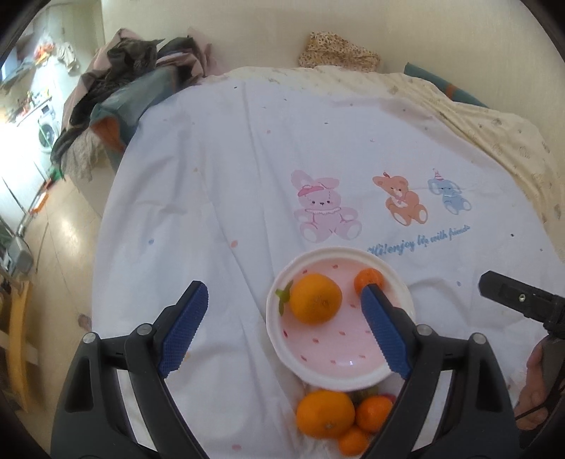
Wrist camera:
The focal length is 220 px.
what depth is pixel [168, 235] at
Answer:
11.9 in.
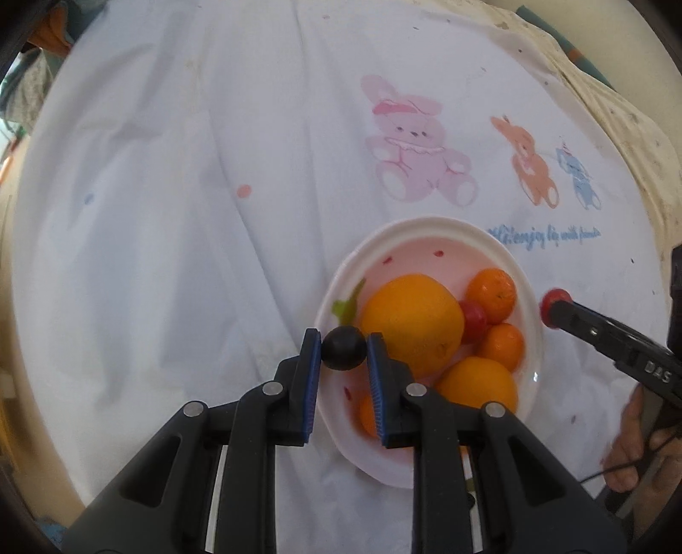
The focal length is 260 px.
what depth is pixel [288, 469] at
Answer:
4.8 in.
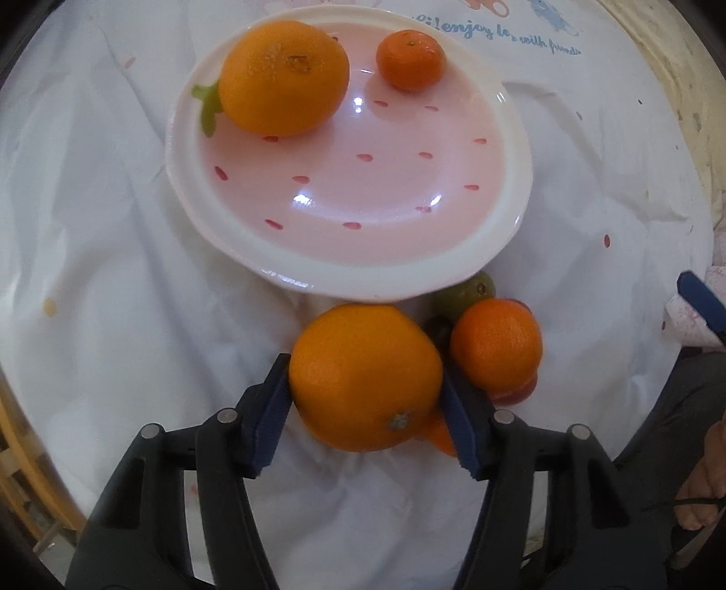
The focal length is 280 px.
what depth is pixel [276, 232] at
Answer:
4.6 in.
